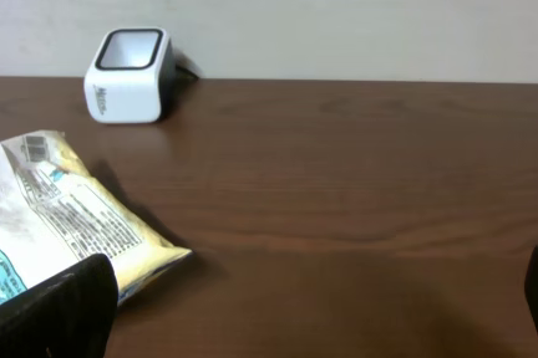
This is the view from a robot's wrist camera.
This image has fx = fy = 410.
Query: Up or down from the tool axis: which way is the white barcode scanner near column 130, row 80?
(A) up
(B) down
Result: B
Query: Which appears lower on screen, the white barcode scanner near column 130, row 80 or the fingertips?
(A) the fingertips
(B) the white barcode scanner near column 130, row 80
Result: A
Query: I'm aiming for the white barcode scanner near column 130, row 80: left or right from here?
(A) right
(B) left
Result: B
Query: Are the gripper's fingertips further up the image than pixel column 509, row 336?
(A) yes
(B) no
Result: A
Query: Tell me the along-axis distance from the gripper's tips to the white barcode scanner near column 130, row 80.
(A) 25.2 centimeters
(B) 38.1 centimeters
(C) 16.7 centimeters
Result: B
